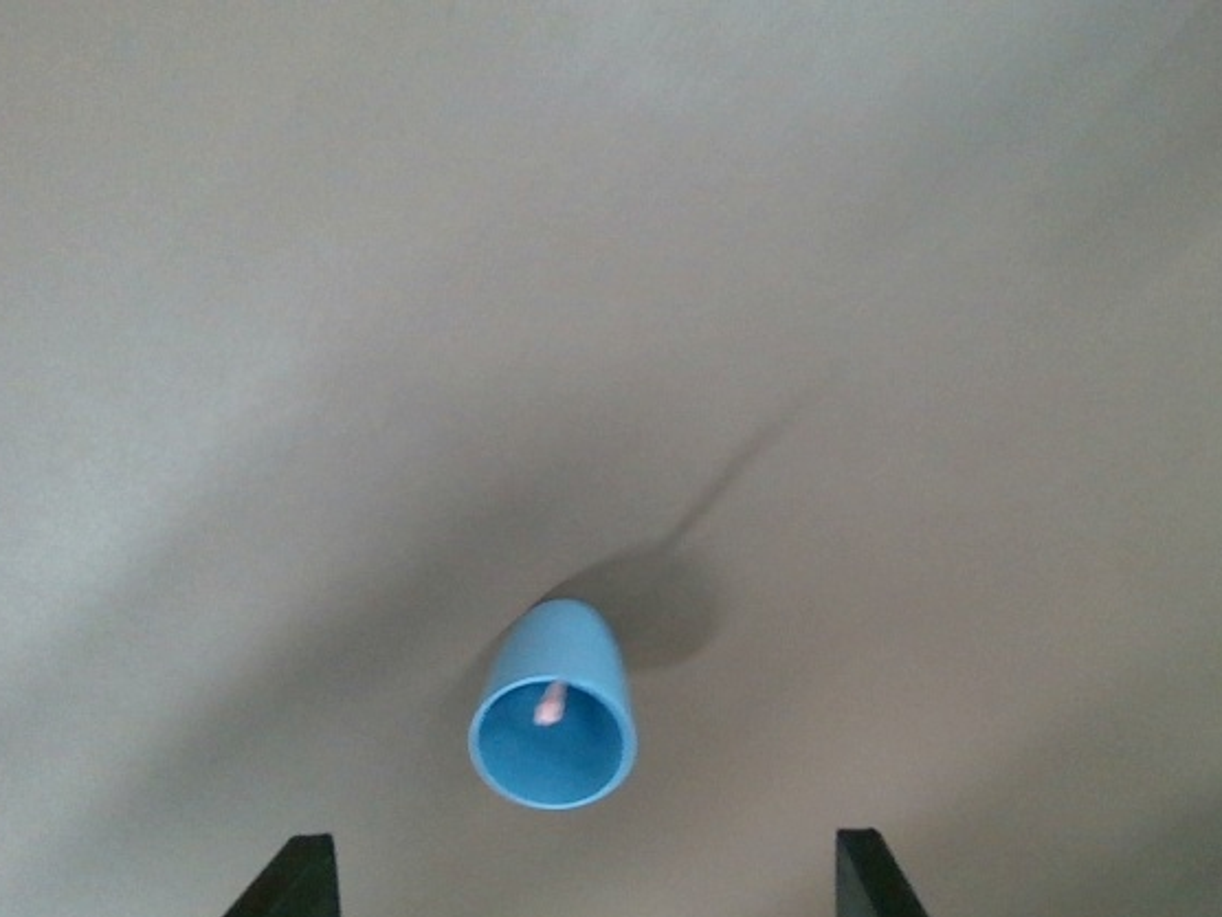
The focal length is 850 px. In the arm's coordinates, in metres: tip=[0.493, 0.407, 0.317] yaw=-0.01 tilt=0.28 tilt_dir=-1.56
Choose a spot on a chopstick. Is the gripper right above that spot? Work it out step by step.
Chopstick: at (550, 704)
Spot straight below the gripper: (614, 413)
Gap right in the picture ~ -0.037 m
Gap up in the picture ~ -0.154 m
Picture right, in the arm's axes = (cos(yaw), sin(yaw)) = (cos(-0.01), sin(-0.01)) = (1.000, -0.010)
Picture up, in the arm's axes = (-sin(yaw), cos(yaw)) = (0.010, 1.000)
Move = gap right * picture right + gap up * picture up = -0.037 * (1.000, -0.010) + (-0.154) * (0.010, 1.000) = (-0.039, -0.154) m
New position = tip + move = (0.493, 0.407) + (-0.039, -0.154) = (0.454, 0.253) m
Length of the move = sqrt((-0.039)**2 + (-0.154)**2) = 0.159 m
Lined up (within 0.02 m)? 0.159 >= 0.02, so no
